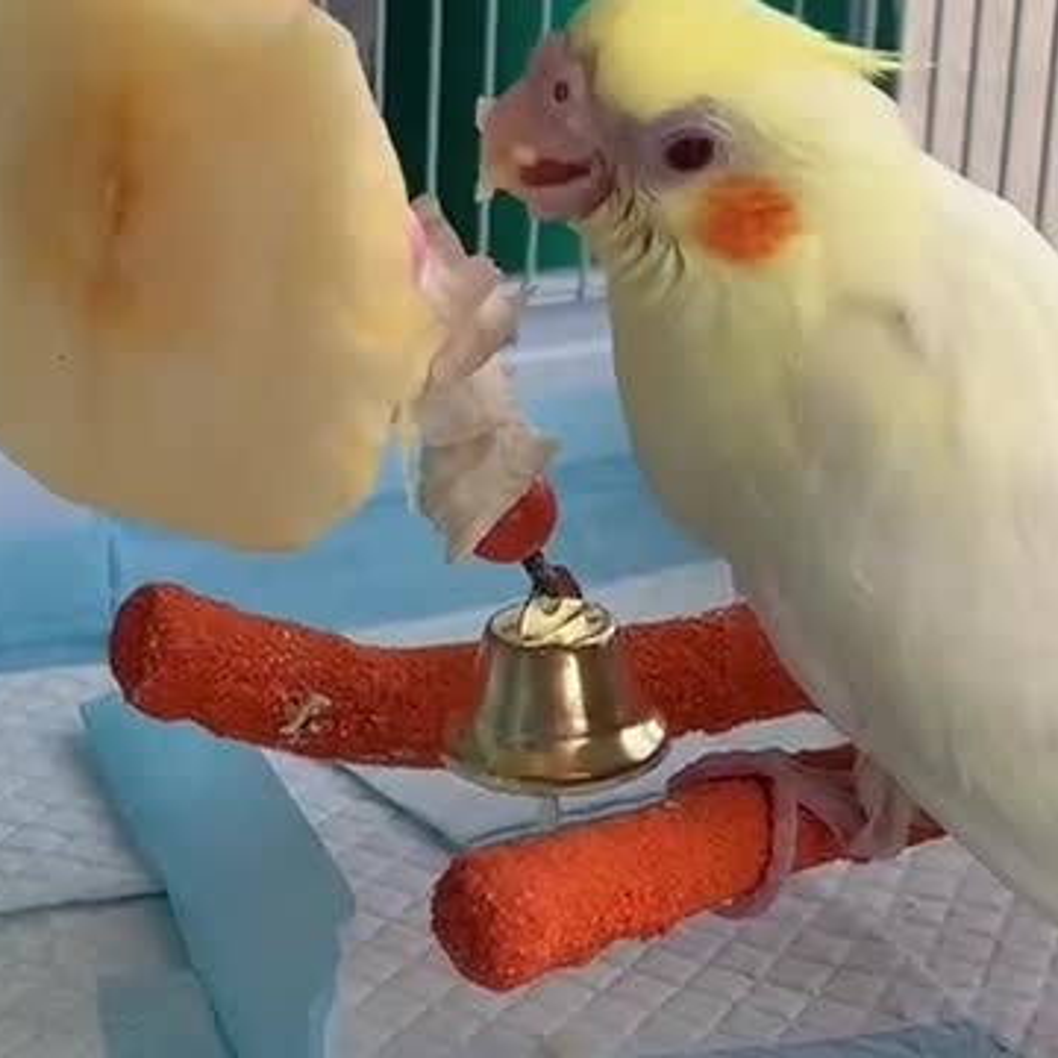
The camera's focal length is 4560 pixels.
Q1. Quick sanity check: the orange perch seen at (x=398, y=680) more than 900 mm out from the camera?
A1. nope

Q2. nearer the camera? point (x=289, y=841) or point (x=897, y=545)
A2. point (x=897, y=545)

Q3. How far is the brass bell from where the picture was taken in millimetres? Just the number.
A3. 622

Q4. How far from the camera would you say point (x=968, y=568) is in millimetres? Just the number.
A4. 602

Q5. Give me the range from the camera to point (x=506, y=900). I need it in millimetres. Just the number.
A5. 574

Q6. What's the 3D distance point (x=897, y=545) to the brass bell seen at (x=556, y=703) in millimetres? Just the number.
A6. 54

